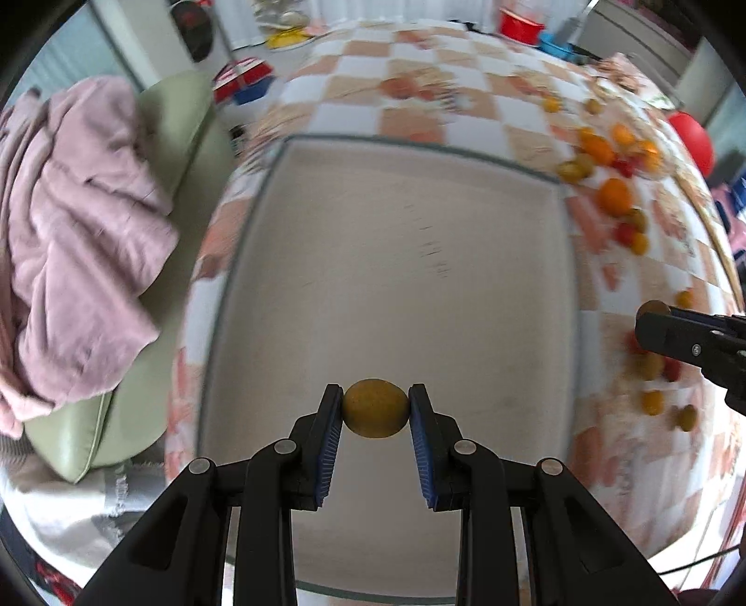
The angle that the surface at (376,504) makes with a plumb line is 88°.
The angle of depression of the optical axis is 73°.
